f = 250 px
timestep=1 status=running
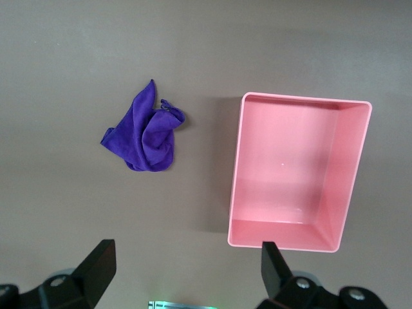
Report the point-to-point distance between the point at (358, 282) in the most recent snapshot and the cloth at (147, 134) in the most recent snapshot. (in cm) about 68.6 cm
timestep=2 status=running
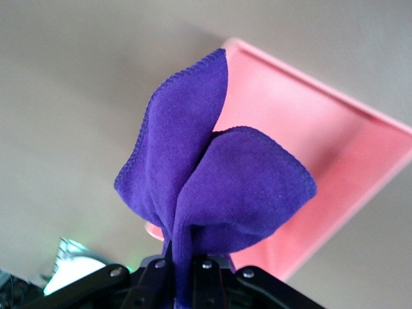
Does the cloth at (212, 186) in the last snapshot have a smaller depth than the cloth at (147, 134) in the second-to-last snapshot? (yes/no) yes
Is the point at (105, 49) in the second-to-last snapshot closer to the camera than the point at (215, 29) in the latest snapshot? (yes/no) no
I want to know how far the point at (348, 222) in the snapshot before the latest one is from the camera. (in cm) about 63.1 cm
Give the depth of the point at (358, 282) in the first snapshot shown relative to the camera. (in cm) about 67.8 cm
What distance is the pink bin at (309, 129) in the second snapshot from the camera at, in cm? about 39.3 cm
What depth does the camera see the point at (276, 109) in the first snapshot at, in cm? about 56.2 cm
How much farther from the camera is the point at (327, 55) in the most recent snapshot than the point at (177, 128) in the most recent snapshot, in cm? about 19.8 cm
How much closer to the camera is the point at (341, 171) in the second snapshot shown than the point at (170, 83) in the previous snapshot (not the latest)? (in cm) 16.0 cm
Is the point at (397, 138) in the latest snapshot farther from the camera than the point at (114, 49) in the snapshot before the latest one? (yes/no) no
